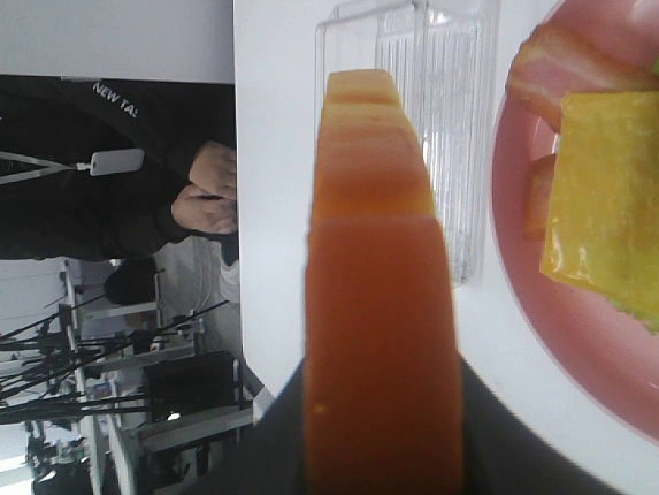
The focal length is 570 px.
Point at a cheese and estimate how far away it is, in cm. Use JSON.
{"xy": [642, 215], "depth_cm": 22.8}
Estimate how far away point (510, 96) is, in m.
0.284
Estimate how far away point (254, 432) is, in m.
0.085
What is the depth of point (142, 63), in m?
0.700
